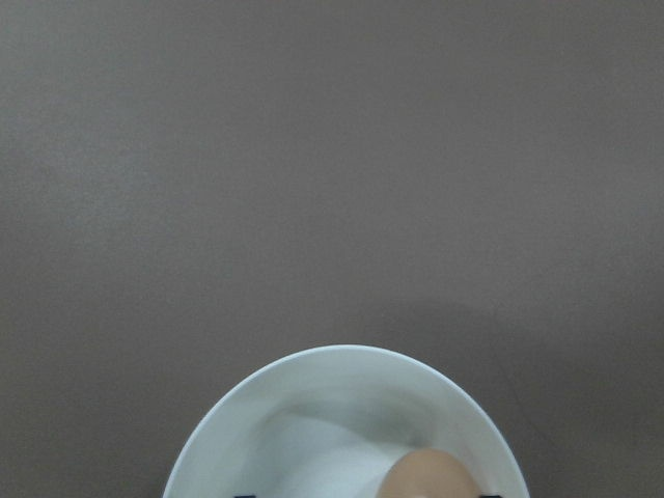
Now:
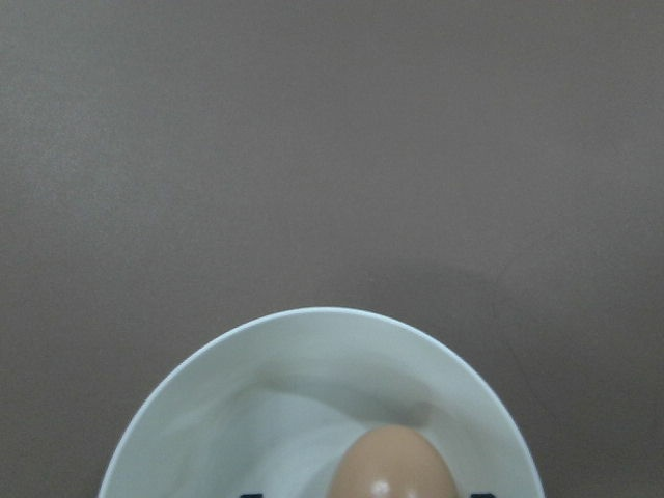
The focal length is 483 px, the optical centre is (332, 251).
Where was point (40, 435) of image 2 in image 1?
[96, 454]
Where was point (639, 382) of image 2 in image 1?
[620, 406]
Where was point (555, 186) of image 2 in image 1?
[545, 229]
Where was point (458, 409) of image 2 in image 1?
[459, 432]
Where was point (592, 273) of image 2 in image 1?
[578, 308]
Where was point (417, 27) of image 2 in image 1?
[420, 84]
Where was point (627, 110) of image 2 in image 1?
[609, 159]
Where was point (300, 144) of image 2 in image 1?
[317, 193]
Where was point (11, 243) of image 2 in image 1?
[66, 284]
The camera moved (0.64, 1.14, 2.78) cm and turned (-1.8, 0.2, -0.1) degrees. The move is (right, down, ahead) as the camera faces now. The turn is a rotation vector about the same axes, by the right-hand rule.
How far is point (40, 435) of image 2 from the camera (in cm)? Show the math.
In image 1: (96, 454)
Lens distortion: small
Corrected for the turn = (96, 454) rotated by (1.8, -0.2, 0.1) degrees = (97, 436)
Shift in x = 97 − 40 = 57 px
Pixels from centre = 97 − 332 = -235 px
Depth = (focal length × move right − pixels from centre × move ahead) ÷ shift = (483 × 0.64 − (-235) × 2.78) ÷ 57 = (309.12 − (-653.3)) ÷ 57 = 962.42 ÷ 57 = 16.9 cm
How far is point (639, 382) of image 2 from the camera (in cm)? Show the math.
In image 1: (620, 406)
Lens distortion: small
Corrected for the turn = (620, 406) rotated by (1.8, -0.2, 0.1) degrees = (615, 390)
Shift in x = 615 − 639 = -24 px
Pixels from centre = 615 − 332 = 283 px
Depth = (focal length × move right − pixels from centre × move ahead) ÷ shift = (483 × 0.64 − 283 × 2.78) ÷ (-24) = (309.12 − 786.74) ÷ (-24) = -477.62 ÷ (-24) = 19.9 cm
